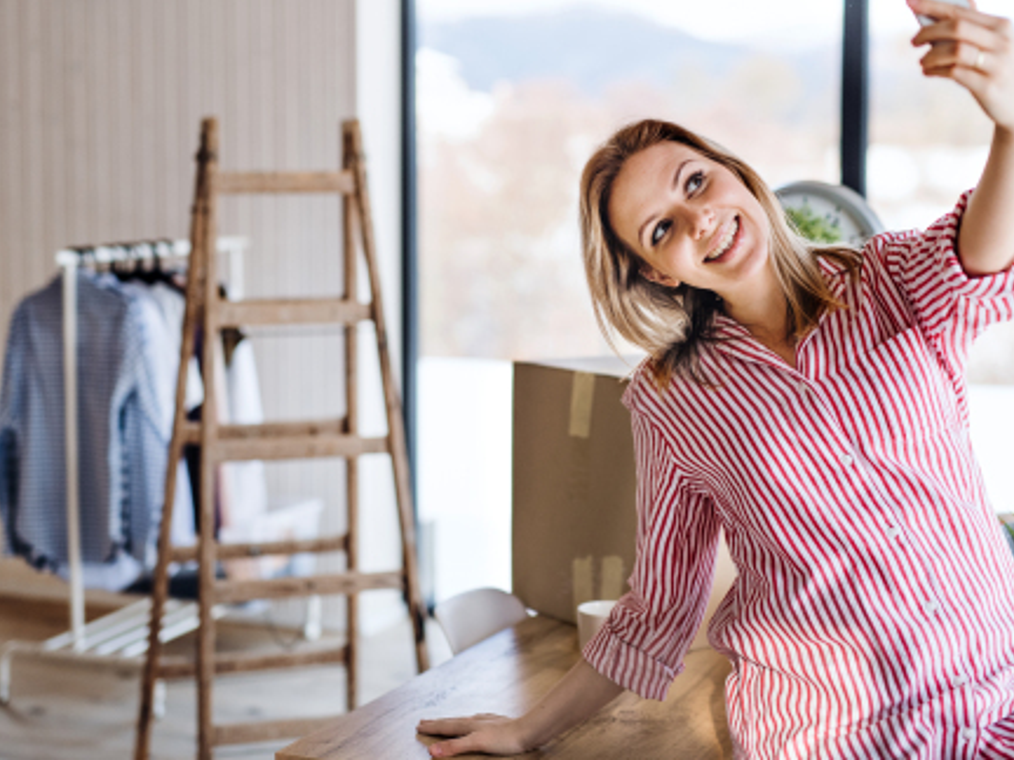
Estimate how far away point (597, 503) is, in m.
1.666
